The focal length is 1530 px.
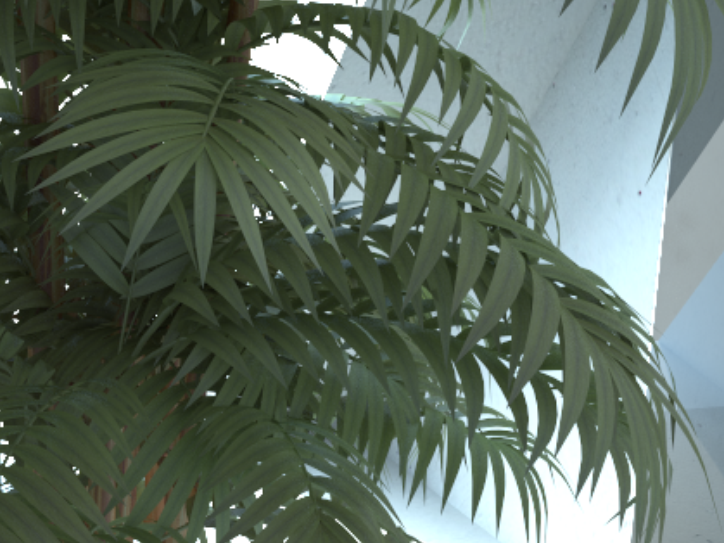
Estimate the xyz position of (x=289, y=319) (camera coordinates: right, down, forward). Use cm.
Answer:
(-5, 3, 104)

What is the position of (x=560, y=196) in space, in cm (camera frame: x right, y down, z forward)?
(36, -14, 278)

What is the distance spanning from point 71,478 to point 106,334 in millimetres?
265

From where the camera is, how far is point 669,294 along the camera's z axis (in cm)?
252

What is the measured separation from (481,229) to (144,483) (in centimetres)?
55

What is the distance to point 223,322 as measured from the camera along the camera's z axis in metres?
1.06

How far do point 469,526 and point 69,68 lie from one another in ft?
7.03

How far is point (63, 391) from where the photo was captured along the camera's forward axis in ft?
3.43

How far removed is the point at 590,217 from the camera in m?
2.70

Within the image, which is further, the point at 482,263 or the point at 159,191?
the point at 482,263

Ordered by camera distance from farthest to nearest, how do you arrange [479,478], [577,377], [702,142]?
[702,142]
[479,478]
[577,377]

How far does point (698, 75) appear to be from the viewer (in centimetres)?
83

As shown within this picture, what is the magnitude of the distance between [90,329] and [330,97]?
1.08 feet

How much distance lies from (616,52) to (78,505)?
189 centimetres

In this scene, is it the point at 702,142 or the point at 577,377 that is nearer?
the point at 577,377

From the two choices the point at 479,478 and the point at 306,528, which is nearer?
the point at 306,528

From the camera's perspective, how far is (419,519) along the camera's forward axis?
308cm

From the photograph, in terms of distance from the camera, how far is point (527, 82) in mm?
2772

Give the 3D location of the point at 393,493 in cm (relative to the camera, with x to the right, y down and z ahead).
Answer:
(6, 45, 321)

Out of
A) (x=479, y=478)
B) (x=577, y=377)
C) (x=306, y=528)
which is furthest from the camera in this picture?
(x=479, y=478)

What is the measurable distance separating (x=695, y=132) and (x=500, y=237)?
156 centimetres

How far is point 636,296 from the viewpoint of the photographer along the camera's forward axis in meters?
2.59

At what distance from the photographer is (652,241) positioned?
2.55 meters
